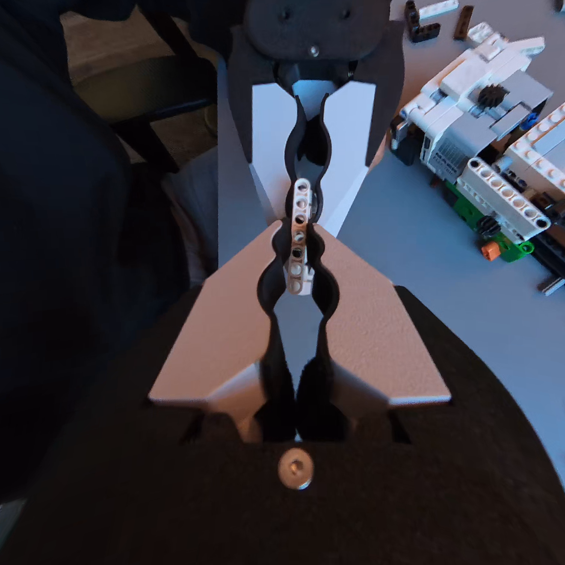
Q1. depth from camera for the surface at (70, 58)
[A] 66.8 centimetres
[B] 141.8 centimetres
[C] 31.5 centimetres
A1. [B] 141.8 centimetres

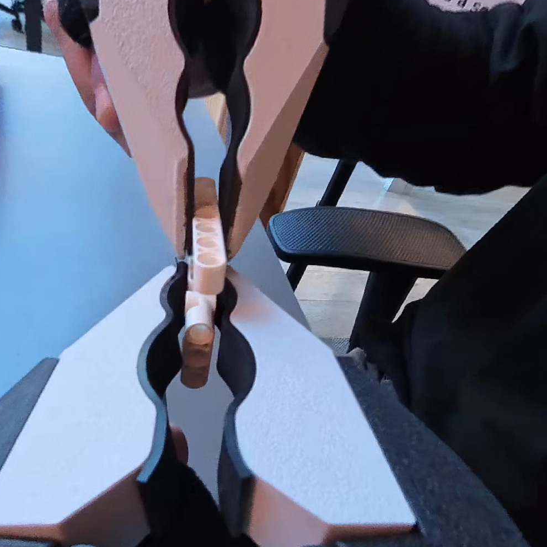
Q2. depth from camera for the surface at (10, 415)
[A] 3.9 centimetres
[B] 7.2 centimetres
[C] 2.1 centimetres
A2. [B] 7.2 centimetres

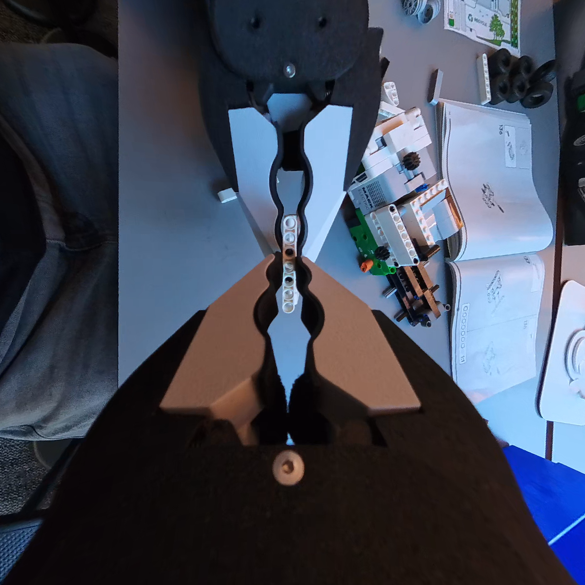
Q3. depth from camera for the surface at (506, 269)
[A] 67.3 centimetres
[B] 17.4 centimetres
[C] 34.2 centimetres
[D] 8.8 centimetres
A3. [C] 34.2 centimetres

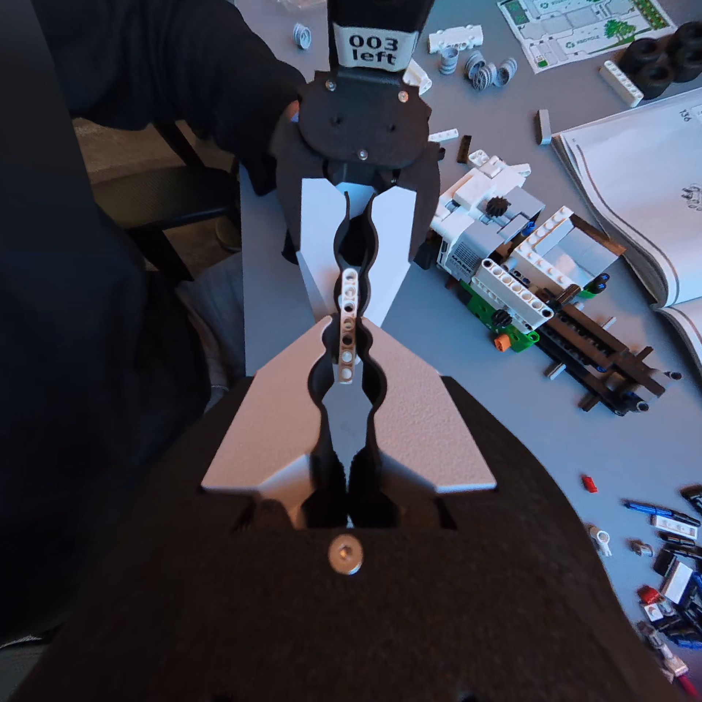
Q4. depth from camera for the surface at (503, 267)
[A] 38.4 centimetres
[B] 20.6 centimetres
A4. [B] 20.6 centimetres

